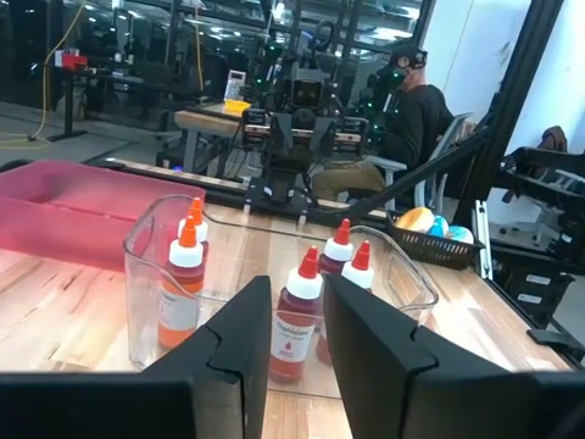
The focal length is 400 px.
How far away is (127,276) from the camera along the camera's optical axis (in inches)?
12.03

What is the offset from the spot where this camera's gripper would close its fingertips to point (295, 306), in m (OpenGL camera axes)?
(-0.001, -0.049, -0.205)

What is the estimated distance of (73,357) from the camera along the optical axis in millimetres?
312

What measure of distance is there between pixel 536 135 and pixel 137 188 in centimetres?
468.8

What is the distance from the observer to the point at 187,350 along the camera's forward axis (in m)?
0.063

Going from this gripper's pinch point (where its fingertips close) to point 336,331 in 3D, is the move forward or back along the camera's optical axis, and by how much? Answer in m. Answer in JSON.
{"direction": "back", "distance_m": 0.018}

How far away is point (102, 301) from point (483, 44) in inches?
156.85

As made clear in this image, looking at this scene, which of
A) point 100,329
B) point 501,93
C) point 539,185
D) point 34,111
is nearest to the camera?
point 100,329

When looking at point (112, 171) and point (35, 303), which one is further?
point (112, 171)

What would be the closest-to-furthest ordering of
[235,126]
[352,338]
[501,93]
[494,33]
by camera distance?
[352,338] → [501,93] → [235,126] → [494,33]

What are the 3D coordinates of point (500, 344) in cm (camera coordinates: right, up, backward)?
(25.2, -15.2, -49.3)

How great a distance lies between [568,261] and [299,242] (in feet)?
1.834

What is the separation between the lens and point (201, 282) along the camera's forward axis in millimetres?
335

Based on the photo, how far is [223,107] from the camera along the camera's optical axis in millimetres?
2452

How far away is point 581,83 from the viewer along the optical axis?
410.7cm

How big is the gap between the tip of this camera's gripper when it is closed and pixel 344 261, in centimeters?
28.9

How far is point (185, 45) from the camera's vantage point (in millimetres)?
4130

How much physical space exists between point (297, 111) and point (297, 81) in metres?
0.042

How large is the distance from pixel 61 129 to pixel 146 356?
496.2cm

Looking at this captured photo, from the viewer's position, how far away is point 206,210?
711 mm

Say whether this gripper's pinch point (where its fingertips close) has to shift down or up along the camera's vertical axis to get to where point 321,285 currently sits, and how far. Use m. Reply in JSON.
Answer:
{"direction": "down", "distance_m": 0.032}

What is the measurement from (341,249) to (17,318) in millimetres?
309

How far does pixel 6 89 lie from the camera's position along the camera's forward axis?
4461mm

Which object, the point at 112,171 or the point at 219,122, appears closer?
the point at 112,171

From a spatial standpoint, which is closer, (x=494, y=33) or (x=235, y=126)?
(x=235, y=126)

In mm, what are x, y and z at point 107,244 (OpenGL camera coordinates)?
(-213, -29, -439)

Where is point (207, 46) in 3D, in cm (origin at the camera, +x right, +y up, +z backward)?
(-90.5, 183.1, -414.3)
